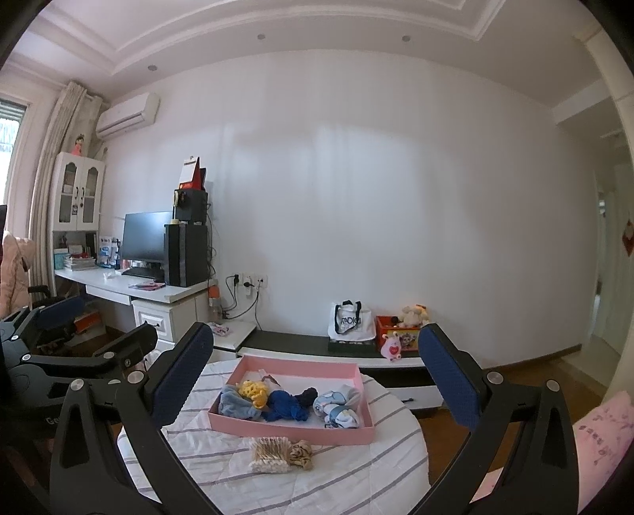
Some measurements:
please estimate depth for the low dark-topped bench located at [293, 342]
Approximately 1.40 m
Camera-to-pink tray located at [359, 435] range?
Approximately 0.32 m
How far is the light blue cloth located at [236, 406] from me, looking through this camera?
Approximately 0.36 m
